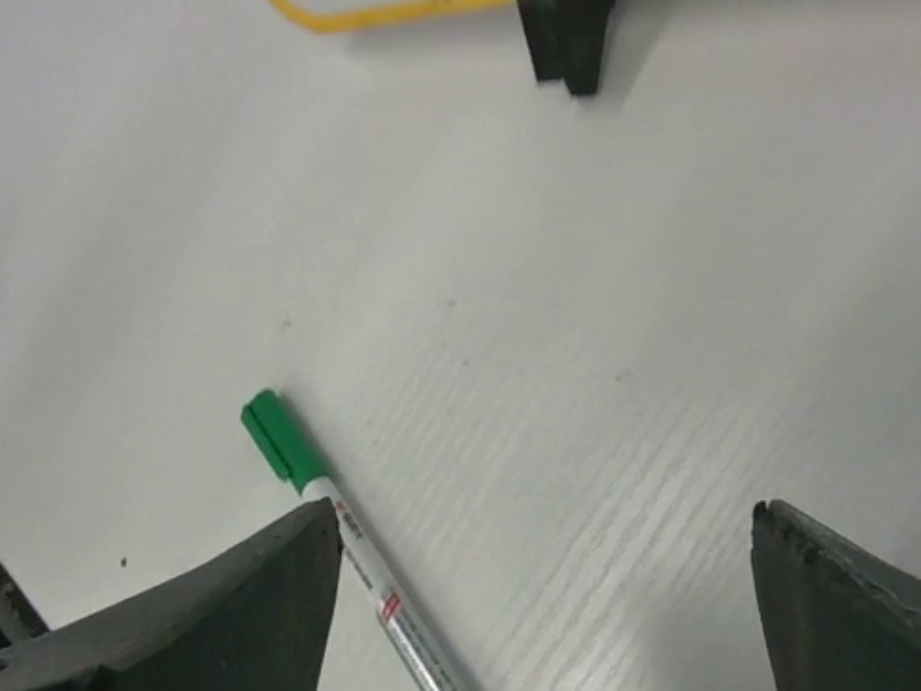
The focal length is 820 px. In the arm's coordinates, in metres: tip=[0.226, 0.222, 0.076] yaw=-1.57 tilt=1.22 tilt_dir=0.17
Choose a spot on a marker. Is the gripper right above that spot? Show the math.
Marker: at (368, 580)
Spot straight below the gripper: (652, 558)
Error right in the picture ≈ -0.087 m
Error up in the picture ≈ -0.002 m
Picture right, in the arm's axes = (cos(yaw), sin(yaw)) = (cos(-1.57), sin(-1.57)) = (0.001, -1.000)
Picture up, in the arm's axes = (-sin(yaw), cos(yaw)) = (1.000, 0.001)
Move = error right * picture right + error up * picture up = -0.087 * (0.001, -1.000) + (-0.002) * (1.000, 0.001) = (-0.002, 0.087) m
Target = tip + move = (0.226, 0.222) + (-0.002, 0.087) = (0.224, 0.309) m
Distance to move = sqrt((-0.002)^2 + 0.087^2) = 0.087 m
Lined up (within 0.02 m)? 0.087 >= 0.02, so no
